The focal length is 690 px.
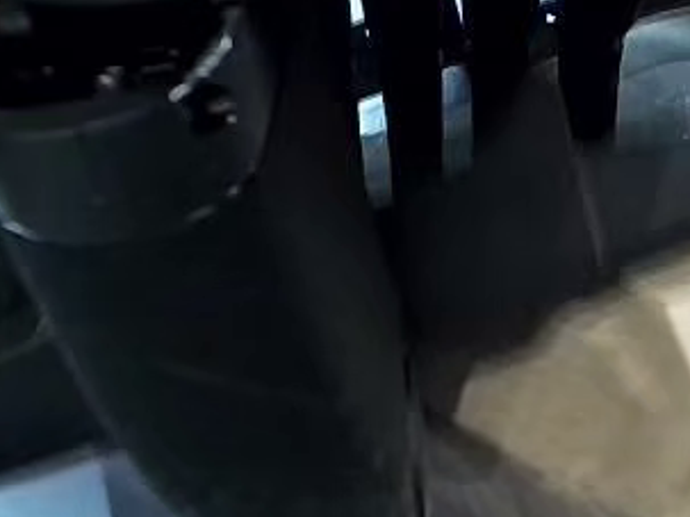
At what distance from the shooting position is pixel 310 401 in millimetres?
85

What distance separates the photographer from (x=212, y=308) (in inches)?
2.97

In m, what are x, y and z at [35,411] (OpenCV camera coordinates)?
(-0.063, 0.031, 0.158)

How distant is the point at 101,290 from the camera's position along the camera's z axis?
0.074 meters

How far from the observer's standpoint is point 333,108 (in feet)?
0.248

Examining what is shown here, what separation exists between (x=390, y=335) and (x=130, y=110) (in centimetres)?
4.3

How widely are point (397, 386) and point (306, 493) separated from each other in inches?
0.68

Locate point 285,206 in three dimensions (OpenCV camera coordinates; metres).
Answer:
(-0.006, -0.006, 0.072)

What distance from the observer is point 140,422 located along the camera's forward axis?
8.4cm

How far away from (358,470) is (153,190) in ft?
0.151

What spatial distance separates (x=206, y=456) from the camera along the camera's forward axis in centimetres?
8.8

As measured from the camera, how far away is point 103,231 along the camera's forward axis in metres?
0.069

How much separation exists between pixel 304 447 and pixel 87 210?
0.129 feet

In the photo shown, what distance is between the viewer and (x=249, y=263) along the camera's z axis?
0.240ft

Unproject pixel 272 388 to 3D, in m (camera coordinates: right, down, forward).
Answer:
(-0.008, 0.015, 0.083)

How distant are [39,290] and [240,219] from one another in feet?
0.074

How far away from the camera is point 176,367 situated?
8.0cm
